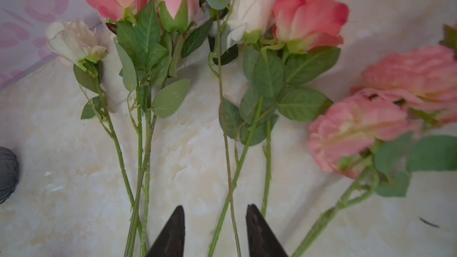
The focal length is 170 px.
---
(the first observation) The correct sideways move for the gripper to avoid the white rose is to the right.
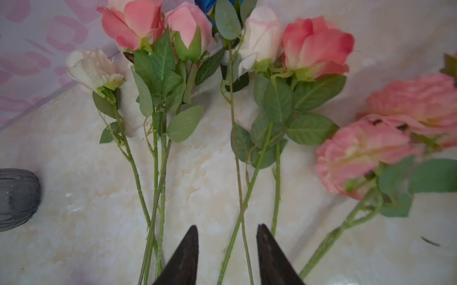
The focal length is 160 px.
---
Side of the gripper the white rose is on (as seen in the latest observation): left
